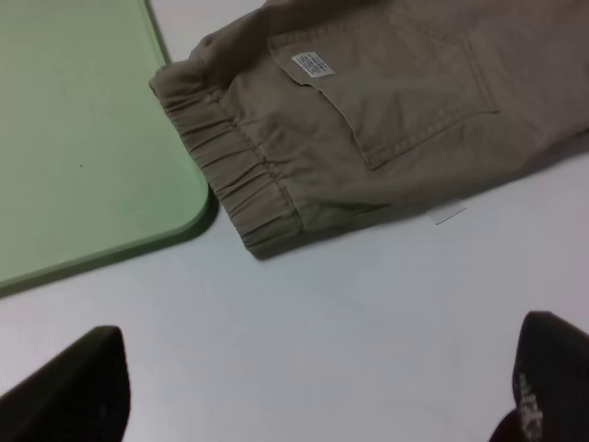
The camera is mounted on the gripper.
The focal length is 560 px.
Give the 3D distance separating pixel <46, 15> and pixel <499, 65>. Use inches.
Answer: 15.5
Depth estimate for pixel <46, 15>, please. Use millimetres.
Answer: 507
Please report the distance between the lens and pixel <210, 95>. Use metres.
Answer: 0.397
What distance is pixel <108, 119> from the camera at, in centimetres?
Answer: 44.5
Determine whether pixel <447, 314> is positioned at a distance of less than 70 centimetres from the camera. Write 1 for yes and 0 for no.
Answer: 1
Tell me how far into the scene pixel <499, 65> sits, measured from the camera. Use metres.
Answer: 0.443
